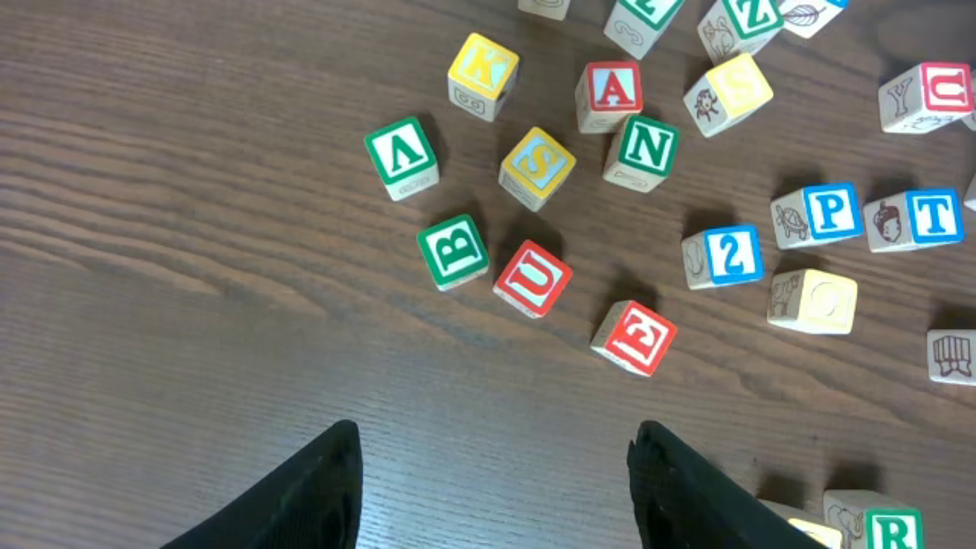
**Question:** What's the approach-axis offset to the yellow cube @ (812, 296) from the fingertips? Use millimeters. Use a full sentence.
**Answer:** Ignoring sideways offset, the yellow cube @ (812, 296) is ahead of the fingertips along the tool axis by 160 millimeters.

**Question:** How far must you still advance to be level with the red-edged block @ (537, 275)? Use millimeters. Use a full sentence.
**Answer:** Projected onto the approach axis, the distance from the fingertips to the red-edged block @ (537, 275) comes to 159 millimeters.

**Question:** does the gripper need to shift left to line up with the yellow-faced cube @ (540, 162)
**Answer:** no

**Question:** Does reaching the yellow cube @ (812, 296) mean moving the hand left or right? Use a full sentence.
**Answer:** Compared with the jaws, the yellow cube @ (812, 296) is off to the right.

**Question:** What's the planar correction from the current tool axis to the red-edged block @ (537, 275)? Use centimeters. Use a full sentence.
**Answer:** Aligning the claw with the red-edged block @ (537, 275) in gripper coordinates takes 2.4 centimeters to the right and 4.0 centimeters down.

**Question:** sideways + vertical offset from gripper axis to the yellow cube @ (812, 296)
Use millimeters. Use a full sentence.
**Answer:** To center the yellow cube @ (812, 296) on the tool axis, the gripper moves 171 millimeters to the right and 54 millimeters down.

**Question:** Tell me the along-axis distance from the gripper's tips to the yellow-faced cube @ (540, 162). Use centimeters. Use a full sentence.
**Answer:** Measured along the approach axis, the fingertips are short of the yellow-faced cube @ (540, 162) by 19.2 centimeters.

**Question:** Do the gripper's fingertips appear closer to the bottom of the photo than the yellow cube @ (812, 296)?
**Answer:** Yes.

